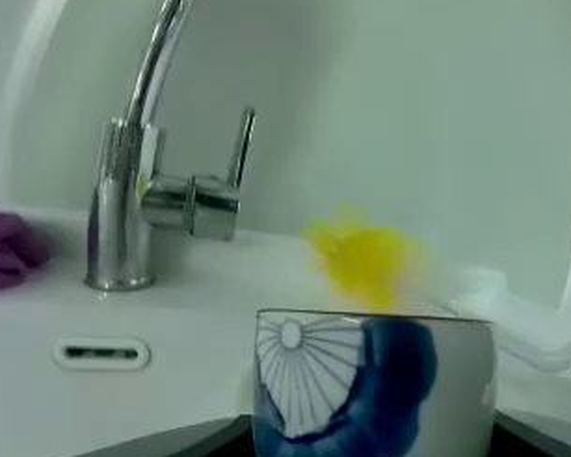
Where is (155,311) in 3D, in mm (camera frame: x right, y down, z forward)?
(-84, 49, 174)

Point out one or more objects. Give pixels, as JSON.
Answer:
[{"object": "faucet", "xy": [160, 36]}]

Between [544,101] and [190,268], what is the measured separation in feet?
3.188

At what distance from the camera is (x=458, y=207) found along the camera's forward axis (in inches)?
20.63

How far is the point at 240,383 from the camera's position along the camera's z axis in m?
0.168

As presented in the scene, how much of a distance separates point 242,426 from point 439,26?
69.8 cm

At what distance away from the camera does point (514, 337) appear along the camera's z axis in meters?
0.236

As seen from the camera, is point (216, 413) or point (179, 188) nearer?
point (216, 413)

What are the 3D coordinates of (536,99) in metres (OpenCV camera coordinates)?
(0.659, -0.406, 0.572)

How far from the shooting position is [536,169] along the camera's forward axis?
60.0 centimetres

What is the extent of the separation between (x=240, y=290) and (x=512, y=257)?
2.453ft

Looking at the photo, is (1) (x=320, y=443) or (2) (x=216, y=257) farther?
(2) (x=216, y=257)

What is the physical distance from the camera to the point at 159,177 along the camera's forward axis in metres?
0.195

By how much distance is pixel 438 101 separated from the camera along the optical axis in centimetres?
48.6

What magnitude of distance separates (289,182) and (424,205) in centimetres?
26.8

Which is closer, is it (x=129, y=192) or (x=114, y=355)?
(x=114, y=355)

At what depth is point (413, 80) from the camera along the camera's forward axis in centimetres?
46.9

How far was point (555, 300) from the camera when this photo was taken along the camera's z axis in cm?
73.3
